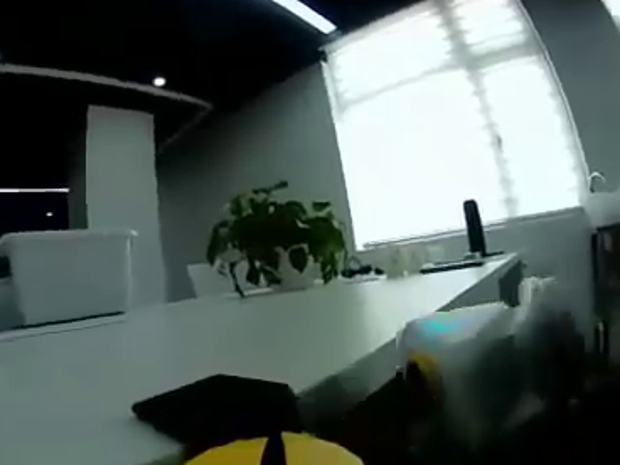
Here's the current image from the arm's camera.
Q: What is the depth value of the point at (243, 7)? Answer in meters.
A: 2.653 meters
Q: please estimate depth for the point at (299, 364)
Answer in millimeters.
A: 188 millimeters
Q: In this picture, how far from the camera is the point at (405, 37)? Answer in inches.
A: 97.0 inches
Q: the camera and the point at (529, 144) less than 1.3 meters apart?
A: no
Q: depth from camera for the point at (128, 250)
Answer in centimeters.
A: 92.8 centimeters
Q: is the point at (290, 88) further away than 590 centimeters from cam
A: no
